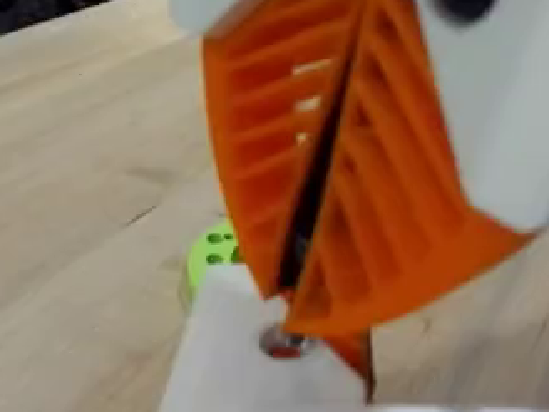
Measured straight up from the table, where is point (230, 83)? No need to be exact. It's 23 cm up.
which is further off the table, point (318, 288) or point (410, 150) It's point (410, 150).
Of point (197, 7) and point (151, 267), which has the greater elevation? It's point (197, 7).
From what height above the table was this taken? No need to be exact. The camera is at 28 cm.
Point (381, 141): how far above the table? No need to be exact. It's 23 cm up.
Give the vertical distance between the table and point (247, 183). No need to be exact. Its height is 21 cm.
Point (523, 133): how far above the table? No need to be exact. Its height is 24 cm.
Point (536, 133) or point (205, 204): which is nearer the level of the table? It's point (205, 204).
